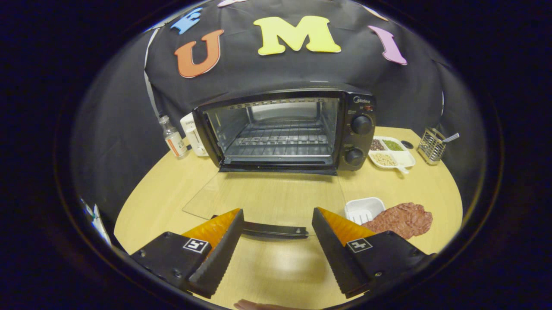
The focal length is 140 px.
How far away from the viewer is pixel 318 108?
422 mm

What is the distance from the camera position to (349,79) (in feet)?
1.507

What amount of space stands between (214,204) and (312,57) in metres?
0.688

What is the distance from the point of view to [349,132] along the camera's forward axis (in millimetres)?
208

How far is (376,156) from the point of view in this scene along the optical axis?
30.1 centimetres

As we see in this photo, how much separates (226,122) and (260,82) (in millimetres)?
345

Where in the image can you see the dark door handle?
(276, 230)

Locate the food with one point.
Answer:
(401, 219)

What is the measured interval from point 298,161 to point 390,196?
0.228m

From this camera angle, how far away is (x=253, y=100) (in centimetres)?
20.8

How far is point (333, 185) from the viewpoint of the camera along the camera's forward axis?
0.266m

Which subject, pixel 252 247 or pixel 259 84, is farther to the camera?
pixel 259 84

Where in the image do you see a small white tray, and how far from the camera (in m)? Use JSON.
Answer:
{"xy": [365, 210], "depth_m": 0.185}

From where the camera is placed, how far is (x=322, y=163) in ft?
0.894

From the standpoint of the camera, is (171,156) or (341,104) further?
(171,156)

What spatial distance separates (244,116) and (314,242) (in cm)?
42.9

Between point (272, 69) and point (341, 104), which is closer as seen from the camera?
point (341, 104)

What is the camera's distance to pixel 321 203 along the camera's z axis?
234 millimetres

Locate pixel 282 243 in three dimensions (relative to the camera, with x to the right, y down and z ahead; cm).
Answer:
(0.4, 15.5, 17.5)

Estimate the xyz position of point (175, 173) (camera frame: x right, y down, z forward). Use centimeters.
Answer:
(-34.7, 6.2, 36.0)
